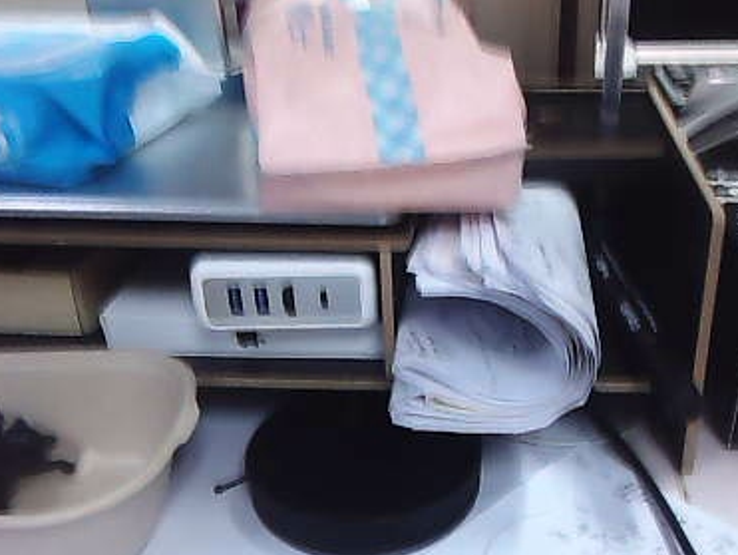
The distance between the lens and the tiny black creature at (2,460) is 0.388 metres.
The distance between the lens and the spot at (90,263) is 0.428 metres.
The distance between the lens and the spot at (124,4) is 0.498 metres.
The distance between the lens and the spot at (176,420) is 0.356 metres.
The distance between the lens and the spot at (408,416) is 0.356 metres.
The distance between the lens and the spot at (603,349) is 0.405 metres.
